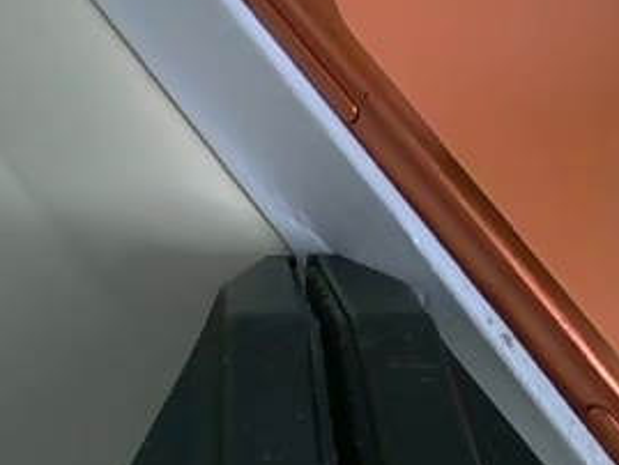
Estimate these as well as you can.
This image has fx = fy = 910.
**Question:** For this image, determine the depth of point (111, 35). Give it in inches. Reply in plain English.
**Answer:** 4.1 in or so.

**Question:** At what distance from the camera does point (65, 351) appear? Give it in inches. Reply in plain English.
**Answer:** 3.7 in, roughly.

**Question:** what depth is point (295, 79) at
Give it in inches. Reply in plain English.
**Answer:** 3.5 in, roughly.

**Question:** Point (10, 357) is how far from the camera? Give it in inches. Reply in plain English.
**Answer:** Its depth is about 3.5 in.

